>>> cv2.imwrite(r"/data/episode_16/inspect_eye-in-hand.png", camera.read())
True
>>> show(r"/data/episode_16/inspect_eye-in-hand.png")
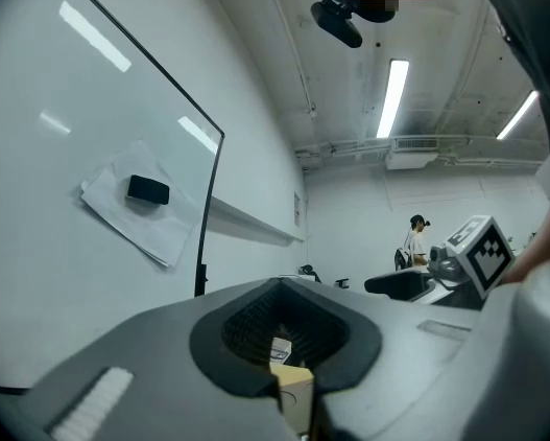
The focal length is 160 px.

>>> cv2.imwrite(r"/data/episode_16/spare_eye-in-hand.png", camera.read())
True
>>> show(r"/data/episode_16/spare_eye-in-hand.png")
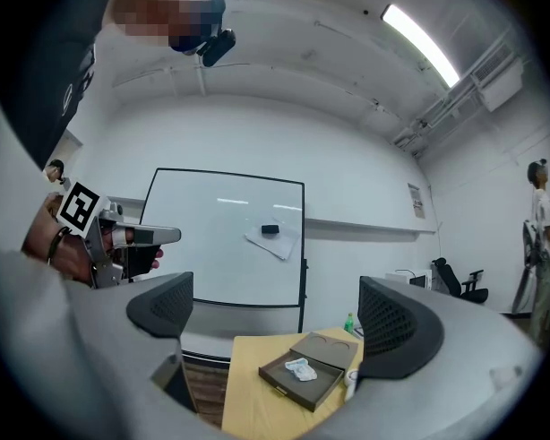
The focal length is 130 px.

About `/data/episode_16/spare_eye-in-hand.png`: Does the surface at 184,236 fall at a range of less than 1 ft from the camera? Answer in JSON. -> {"value": false}
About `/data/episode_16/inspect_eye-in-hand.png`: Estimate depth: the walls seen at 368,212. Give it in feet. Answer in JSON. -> {"value_ft": 9.8}
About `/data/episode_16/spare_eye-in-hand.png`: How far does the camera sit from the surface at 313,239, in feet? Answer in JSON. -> {"value_ft": 4.3}
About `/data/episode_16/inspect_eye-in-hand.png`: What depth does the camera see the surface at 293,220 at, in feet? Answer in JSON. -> {"value_ft": 8.2}
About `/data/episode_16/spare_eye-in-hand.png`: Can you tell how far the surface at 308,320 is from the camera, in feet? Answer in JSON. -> {"value_ft": 3.6}
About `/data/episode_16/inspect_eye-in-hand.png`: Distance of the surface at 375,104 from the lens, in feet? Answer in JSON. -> {"value_ft": 6.2}
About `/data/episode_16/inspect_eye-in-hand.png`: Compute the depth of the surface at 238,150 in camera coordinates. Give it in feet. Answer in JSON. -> {"value_ft": 3.6}
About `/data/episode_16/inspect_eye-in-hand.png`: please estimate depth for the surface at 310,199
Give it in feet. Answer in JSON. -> {"value_ft": 11.5}
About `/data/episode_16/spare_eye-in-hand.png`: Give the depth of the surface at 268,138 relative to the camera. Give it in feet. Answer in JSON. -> {"value_ft": 4.4}
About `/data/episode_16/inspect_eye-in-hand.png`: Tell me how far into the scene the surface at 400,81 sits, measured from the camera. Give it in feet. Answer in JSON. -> {"value_ft": 3.5}
